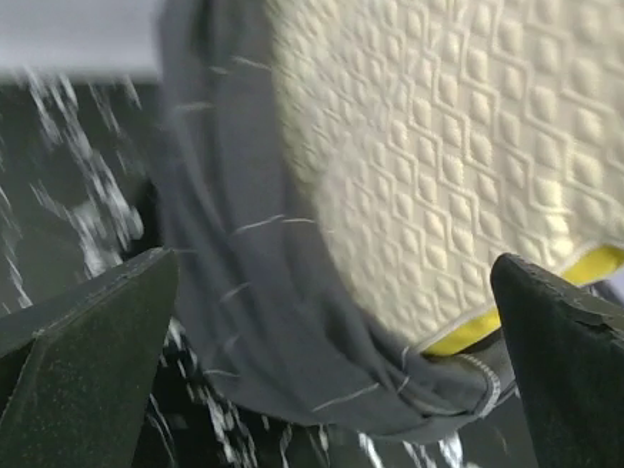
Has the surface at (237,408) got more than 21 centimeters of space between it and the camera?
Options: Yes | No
Yes

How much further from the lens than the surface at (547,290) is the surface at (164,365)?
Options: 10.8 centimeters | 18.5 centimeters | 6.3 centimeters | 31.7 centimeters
31.7 centimeters

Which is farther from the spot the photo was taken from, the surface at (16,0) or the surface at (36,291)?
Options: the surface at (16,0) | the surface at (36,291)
the surface at (16,0)

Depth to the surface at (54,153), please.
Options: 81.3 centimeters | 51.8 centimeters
51.8 centimeters

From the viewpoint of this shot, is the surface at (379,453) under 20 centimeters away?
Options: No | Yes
No

